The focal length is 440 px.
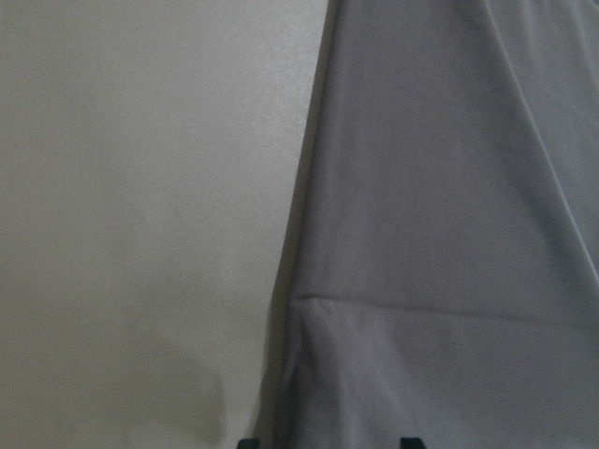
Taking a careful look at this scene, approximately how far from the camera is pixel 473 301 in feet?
0.77

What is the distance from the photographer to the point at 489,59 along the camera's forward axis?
0.27 m

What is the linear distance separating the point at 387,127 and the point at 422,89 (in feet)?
0.12

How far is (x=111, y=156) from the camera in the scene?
15.6 centimetres

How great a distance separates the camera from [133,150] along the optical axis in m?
0.16

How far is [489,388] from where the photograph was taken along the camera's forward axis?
0.23m

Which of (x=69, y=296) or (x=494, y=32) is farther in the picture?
(x=494, y=32)

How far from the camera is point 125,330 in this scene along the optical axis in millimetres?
151

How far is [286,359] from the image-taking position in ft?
0.58

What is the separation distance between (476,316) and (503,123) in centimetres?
12.0

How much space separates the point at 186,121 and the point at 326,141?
6.4 cm

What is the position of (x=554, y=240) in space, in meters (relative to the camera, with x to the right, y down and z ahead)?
(0.163, 0.009, 0.279)

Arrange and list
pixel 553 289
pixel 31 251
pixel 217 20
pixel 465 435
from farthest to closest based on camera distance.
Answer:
pixel 553 289
pixel 465 435
pixel 217 20
pixel 31 251

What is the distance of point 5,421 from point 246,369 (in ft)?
0.26

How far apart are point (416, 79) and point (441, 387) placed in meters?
0.16

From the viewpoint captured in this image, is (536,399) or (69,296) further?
(536,399)

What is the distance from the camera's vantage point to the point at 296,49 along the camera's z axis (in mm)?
200

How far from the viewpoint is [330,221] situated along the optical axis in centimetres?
19.6

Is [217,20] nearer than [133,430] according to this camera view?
No

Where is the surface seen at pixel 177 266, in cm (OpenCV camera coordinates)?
(-4.6, 1.5, 16.2)

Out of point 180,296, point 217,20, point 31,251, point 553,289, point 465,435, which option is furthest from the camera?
point 553,289

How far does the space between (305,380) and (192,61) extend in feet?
0.45

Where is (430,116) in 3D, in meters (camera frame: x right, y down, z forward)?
(0.071, -0.060, 0.236)
